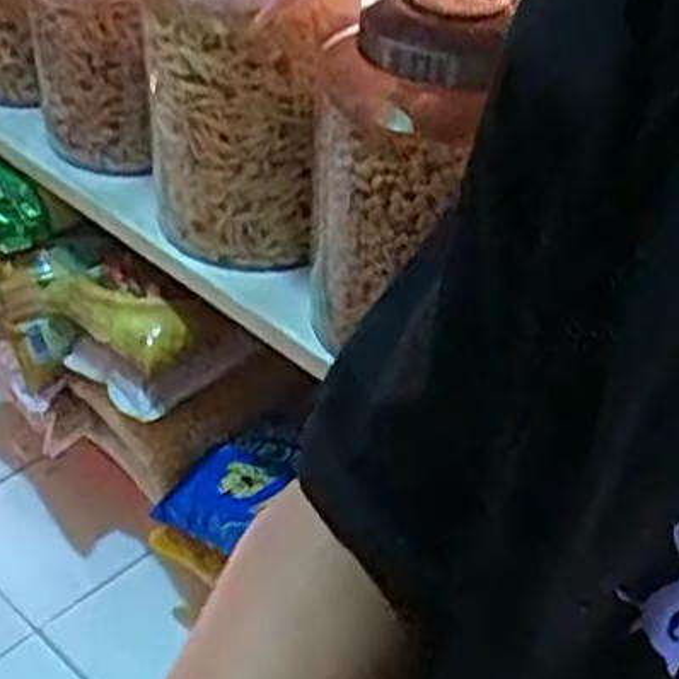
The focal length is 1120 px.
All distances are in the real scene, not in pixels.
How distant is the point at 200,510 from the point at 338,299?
43.2 centimetres

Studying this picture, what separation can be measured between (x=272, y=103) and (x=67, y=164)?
384mm

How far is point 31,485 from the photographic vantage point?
1.921 m

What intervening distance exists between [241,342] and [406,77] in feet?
1.789

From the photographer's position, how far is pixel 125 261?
4.834ft

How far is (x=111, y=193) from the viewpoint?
4.778 ft

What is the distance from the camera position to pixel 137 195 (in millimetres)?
1428

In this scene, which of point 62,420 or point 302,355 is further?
point 62,420

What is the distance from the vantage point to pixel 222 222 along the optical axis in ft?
4.282

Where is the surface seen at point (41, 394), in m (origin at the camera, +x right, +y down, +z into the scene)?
(-0.418, 0.078, 1.557)

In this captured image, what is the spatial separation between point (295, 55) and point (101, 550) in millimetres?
865

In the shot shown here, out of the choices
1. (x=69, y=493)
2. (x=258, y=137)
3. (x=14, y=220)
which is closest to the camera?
(x=258, y=137)

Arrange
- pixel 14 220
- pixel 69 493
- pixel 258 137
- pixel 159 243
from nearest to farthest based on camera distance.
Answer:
1. pixel 258 137
2. pixel 159 243
3. pixel 14 220
4. pixel 69 493

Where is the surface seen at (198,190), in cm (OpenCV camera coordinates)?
(-16.2, -17.0, 129.9)

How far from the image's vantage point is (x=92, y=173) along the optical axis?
1474 millimetres

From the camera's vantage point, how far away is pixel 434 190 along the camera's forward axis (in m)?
1.068

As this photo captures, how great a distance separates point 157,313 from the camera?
55.64 inches

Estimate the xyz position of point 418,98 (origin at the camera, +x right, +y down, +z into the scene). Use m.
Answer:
(0.073, -0.223, 1.069)

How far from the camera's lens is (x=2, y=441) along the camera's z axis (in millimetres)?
1942

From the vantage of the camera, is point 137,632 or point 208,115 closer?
point 208,115

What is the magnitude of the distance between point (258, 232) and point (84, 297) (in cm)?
29.5

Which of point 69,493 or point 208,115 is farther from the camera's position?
point 69,493

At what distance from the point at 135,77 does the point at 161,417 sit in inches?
17.10
